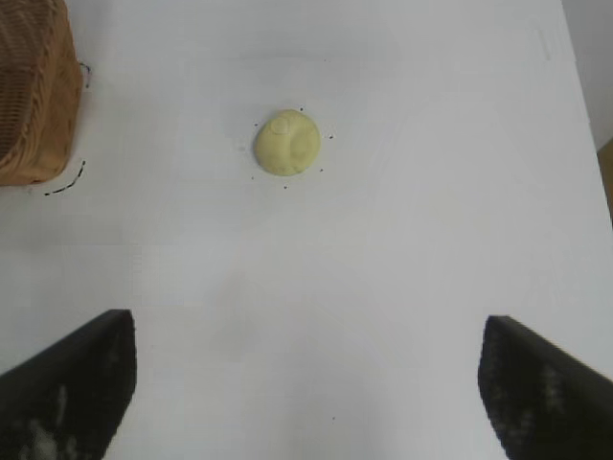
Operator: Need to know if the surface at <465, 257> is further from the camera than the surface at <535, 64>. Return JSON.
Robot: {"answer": false}
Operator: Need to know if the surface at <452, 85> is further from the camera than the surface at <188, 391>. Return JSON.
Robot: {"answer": true}
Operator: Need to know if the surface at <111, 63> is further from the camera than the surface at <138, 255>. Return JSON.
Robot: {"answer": true}
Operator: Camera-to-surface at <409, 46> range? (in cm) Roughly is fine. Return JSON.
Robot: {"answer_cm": 52}
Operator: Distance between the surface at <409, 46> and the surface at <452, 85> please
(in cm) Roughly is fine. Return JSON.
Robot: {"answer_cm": 6}
